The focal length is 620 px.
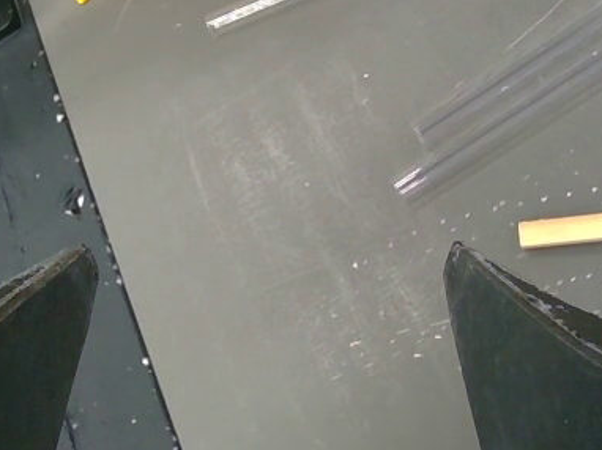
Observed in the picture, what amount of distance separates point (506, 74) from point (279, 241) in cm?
15.5

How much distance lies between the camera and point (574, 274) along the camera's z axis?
0.301m

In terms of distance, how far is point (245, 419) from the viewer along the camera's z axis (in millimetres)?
339

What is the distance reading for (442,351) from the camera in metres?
0.314

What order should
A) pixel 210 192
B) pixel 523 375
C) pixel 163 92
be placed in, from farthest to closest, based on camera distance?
pixel 163 92
pixel 210 192
pixel 523 375

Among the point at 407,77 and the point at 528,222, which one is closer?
the point at 528,222

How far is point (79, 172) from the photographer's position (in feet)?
1.343

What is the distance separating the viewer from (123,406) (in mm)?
361

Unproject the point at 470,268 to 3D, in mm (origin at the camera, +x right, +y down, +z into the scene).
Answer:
(36, 9, 134)

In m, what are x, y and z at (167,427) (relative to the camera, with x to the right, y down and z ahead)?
(-0.075, 0.113, 0.351)

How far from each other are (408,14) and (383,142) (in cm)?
8.0

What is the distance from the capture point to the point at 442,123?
338 millimetres

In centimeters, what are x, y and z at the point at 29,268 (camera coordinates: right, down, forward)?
(-17.9, 2.8, 40.3)

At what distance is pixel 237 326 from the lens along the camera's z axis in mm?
352

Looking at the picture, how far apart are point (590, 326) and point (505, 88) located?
0.845ft

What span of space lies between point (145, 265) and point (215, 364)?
0.077 meters

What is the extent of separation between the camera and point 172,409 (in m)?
0.354

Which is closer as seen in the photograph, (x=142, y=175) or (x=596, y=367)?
(x=596, y=367)

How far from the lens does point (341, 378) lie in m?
0.327

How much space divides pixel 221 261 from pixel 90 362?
0.333ft

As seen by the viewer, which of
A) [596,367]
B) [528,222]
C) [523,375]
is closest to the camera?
[596,367]

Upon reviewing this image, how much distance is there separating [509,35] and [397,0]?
7.0 centimetres

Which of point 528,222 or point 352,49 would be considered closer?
point 528,222
